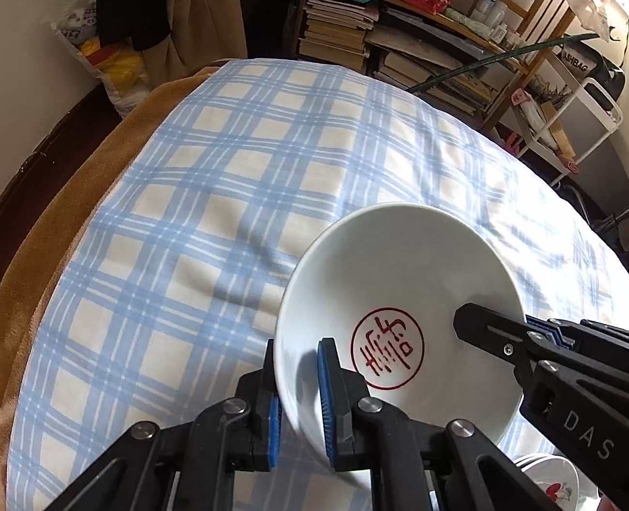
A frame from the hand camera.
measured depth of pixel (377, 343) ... 14 cm
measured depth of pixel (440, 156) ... 27 cm
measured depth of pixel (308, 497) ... 12 cm
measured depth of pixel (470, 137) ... 30 cm
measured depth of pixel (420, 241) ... 13 cm
